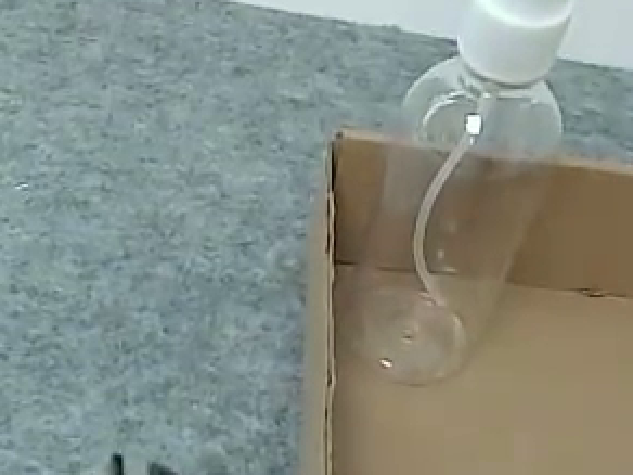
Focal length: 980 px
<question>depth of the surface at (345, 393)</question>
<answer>Its depth is about 11.8 in.</answer>
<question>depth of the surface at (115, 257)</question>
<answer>Its depth is about 13.0 in.</answer>
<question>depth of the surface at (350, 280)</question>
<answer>Its depth is about 13.1 in.</answer>
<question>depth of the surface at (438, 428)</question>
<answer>Its depth is about 11.7 in.</answer>
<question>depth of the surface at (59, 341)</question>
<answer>Its depth is about 11.8 in.</answer>
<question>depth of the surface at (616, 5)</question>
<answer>Its depth is about 17.6 in.</answer>
